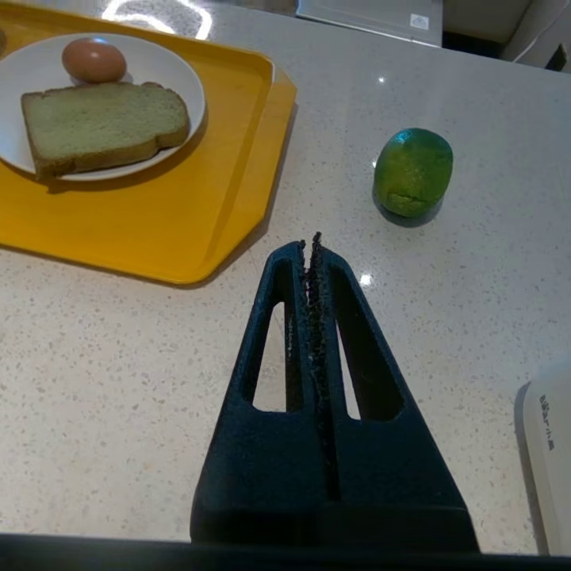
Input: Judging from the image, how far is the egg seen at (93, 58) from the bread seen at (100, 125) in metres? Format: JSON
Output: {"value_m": 0.077}
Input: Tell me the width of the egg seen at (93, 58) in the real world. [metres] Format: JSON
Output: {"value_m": 0.039}
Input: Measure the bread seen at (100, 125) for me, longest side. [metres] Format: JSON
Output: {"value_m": 0.134}
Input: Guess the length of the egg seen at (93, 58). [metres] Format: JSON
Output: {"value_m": 0.056}
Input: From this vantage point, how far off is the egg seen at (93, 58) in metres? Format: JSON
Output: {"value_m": 0.462}
